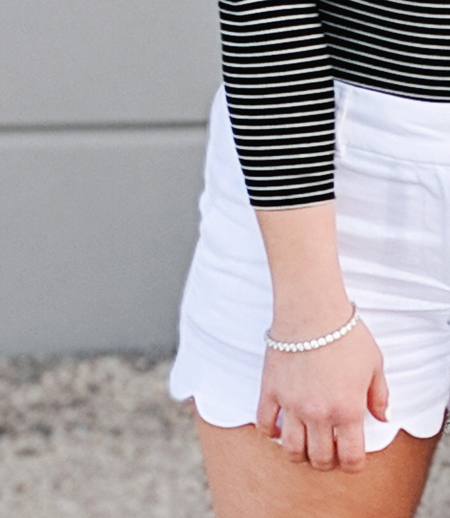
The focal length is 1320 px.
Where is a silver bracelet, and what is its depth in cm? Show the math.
Pixel: (316, 340)
Endpoints: (267, 345), (356, 324)
Size in the image = sqrt((356 - 267)^2 + (345 - 324)^2) = 91 px
Real size ≈ 6.3 cm
Depth = focal length * real size / size in the image = 1320 * 6.3 / 91 = 91.4 cm
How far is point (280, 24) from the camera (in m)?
0.866
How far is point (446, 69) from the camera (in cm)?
90.1
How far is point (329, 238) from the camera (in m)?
0.900
